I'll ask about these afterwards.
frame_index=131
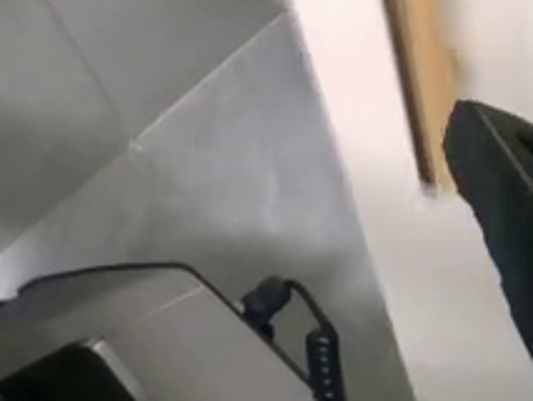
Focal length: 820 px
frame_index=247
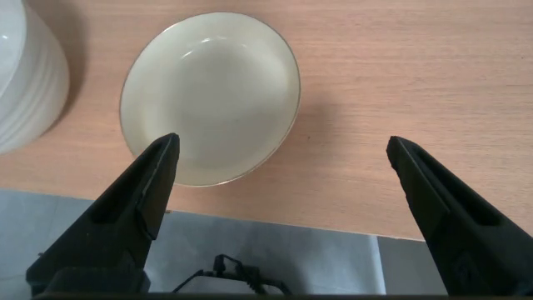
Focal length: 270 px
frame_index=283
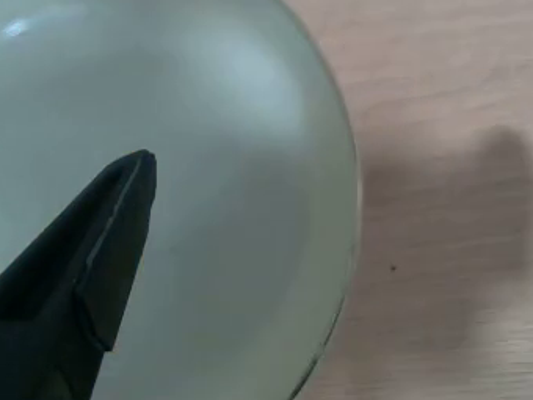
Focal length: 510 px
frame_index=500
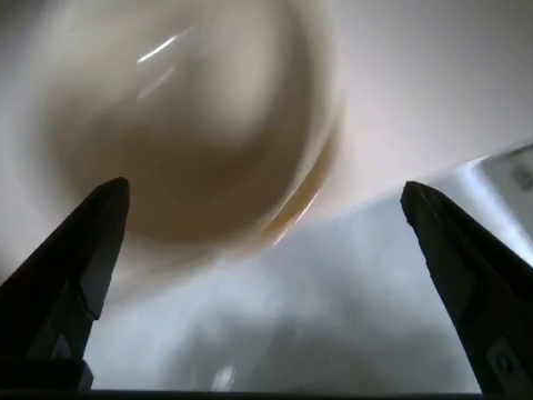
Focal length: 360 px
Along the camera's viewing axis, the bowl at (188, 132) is 0.259 meters out.
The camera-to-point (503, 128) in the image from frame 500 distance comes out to 0.203 meters.
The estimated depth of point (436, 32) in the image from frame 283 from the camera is 0.171 meters.
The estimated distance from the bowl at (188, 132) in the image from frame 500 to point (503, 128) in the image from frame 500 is 0.193 meters.
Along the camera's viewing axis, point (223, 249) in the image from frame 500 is 0.251 meters out.
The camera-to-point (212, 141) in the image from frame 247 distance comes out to 0.243 meters.
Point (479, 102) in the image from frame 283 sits 0.164 meters from the camera.
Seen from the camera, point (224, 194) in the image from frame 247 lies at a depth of 0.227 meters.
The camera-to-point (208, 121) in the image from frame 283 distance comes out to 0.175 meters.
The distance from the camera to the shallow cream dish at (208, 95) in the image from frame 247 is 0.258 meters.
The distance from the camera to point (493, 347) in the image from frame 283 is 0.148 meters.
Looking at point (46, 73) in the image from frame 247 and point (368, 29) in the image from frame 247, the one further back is point (368, 29) in the image from frame 247.
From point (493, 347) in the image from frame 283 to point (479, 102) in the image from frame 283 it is 0.078 meters.
